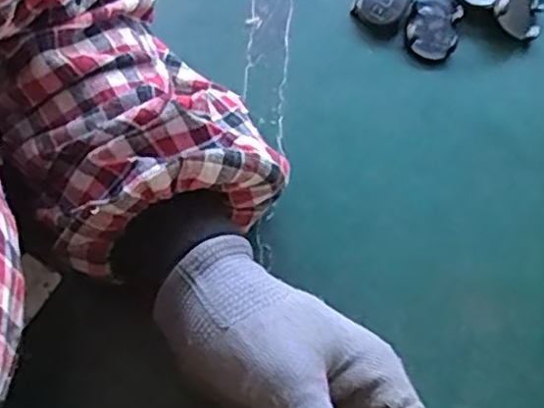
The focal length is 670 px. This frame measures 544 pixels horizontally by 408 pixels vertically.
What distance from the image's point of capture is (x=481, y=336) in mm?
345

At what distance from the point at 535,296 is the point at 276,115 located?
0.171 meters

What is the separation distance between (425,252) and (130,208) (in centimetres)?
16.5

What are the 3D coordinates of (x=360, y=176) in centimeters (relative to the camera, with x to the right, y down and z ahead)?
(4.9, -1.6, 37.5)

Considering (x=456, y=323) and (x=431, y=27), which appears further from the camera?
(x=431, y=27)

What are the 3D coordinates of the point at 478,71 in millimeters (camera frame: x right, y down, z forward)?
(126, -81, 409)

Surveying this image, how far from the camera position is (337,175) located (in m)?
0.373

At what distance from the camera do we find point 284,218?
1.186ft

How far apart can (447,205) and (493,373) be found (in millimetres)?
92

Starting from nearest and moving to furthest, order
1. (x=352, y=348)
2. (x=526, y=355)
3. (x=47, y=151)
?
(x=352, y=348), (x=47, y=151), (x=526, y=355)

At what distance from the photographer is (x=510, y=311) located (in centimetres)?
35.1

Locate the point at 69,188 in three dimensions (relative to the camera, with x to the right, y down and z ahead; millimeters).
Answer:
(-94, -7, 310)

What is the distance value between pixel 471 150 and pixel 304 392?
204mm

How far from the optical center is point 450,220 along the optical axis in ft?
1.219

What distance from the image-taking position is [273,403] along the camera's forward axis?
24.0 cm

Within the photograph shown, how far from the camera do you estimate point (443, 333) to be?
13.57 inches

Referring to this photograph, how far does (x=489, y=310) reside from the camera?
35.2 centimetres

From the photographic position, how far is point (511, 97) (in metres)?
0.405

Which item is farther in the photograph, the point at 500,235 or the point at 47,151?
the point at 500,235

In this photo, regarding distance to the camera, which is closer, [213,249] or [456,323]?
[213,249]

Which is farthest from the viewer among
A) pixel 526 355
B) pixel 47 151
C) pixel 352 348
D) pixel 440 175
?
pixel 440 175

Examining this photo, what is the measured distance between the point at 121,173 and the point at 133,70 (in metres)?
0.056

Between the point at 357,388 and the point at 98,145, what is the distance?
0.503 ft
